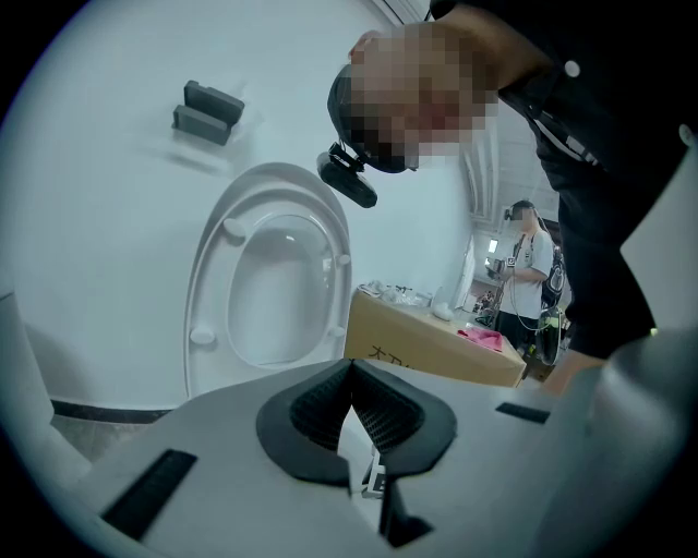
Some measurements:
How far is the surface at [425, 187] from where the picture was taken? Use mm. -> 1315
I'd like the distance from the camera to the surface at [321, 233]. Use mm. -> 398
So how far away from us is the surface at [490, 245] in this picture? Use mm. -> 3860
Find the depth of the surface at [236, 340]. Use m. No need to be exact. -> 0.30
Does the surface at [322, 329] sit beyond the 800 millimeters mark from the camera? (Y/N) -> N
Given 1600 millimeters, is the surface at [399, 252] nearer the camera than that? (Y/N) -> Y
